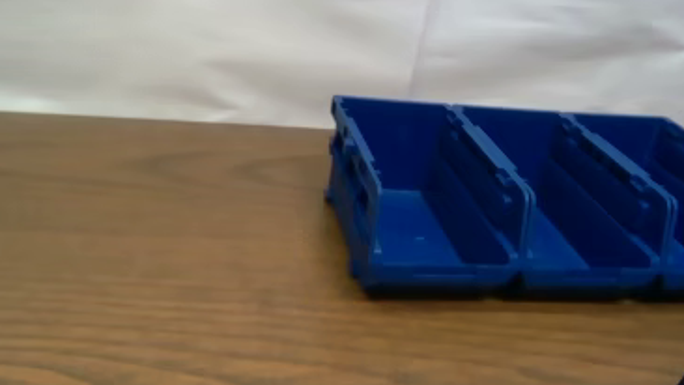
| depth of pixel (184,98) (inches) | 23 |
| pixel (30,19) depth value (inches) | 21 |
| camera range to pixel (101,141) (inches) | 21 |
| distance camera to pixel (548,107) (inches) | 26 |
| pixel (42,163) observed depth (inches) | 19 |
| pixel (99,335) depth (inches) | 13 |
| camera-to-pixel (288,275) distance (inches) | 16 |
